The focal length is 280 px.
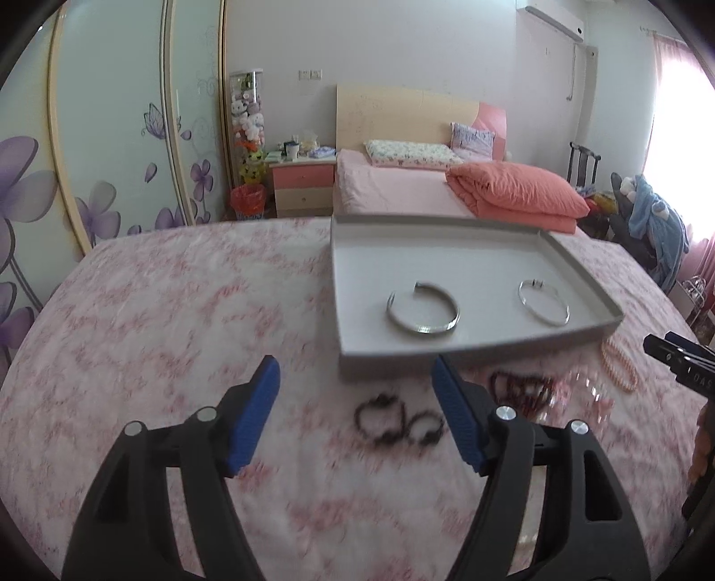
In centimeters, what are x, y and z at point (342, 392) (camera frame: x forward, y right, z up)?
(18.3, -1.0, -7.0)

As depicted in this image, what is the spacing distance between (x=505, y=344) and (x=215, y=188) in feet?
6.703

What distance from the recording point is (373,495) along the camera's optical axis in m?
0.128

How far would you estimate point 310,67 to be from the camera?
1.519 metres

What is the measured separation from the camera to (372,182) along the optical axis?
4.592 feet

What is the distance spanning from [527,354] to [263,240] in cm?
32.4

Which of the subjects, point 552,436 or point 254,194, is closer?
point 552,436

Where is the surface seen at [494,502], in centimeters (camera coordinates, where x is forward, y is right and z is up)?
(4.1, 3.0, -4.6)

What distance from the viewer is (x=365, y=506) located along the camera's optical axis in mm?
122

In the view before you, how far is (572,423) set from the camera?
6.0 centimetres

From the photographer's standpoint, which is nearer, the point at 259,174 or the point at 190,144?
the point at 190,144

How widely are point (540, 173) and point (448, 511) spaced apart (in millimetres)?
1550

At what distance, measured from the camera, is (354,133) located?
6.051ft

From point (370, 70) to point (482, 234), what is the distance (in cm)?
201.6

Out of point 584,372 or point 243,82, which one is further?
point 243,82

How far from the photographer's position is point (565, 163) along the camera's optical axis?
2.141 metres

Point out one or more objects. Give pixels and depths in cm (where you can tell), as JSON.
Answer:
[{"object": "grey tray", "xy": [482, 347], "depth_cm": 17.5}, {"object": "wide silver cuff", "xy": [423, 309], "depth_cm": 24.7}, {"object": "thin silver bangle", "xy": [544, 302]}, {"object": "orange quilt", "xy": [514, 192], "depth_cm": 102.7}]

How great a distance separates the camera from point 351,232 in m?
0.330
